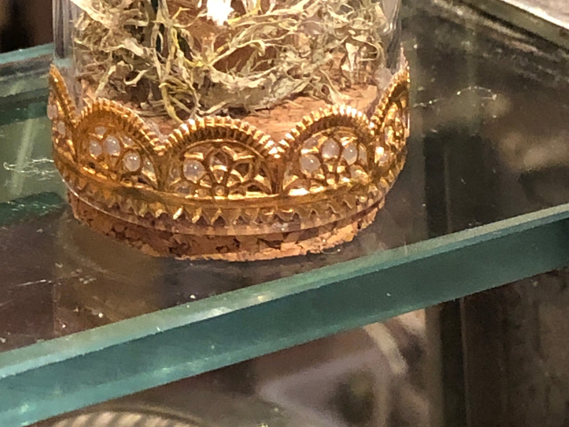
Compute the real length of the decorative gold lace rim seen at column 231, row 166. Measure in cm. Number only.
4

